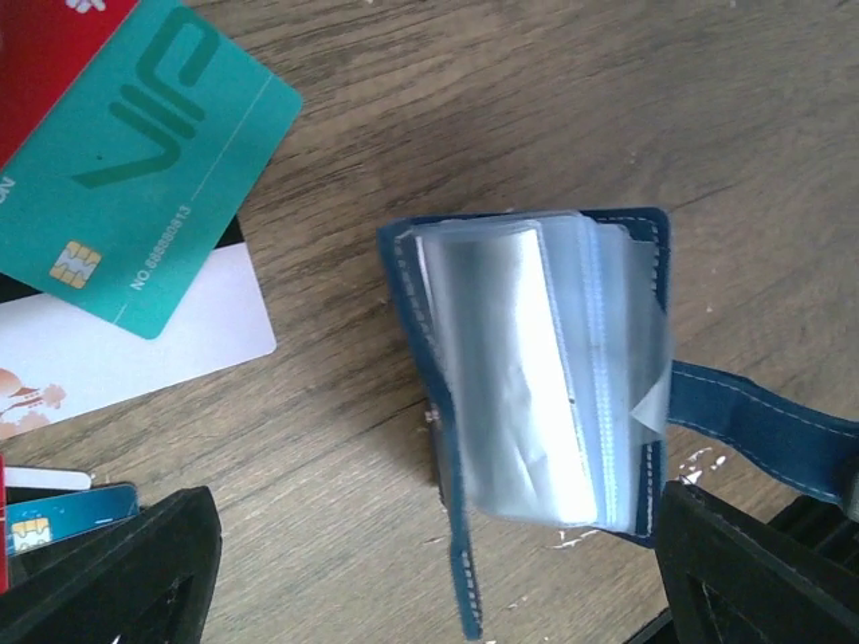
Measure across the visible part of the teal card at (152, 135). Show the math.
Physical size ≈ 8.5 cm
Endpoints: (53, 295), (217, 32)
Size in the image = √((217 - 53)² + (295 - 32)²) = 310 px
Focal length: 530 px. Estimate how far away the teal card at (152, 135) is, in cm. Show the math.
Depth = focal length · physical size / size in the image = 530 · 8.5 / 310 = 14.5 cm
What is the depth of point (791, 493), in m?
0.302
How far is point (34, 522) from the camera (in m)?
0.148
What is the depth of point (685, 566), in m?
0.083
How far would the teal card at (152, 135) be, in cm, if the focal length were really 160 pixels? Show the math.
Depth = focal length · physical size / size in the image = 160 · 8.5 / 310 = 4.4 cm
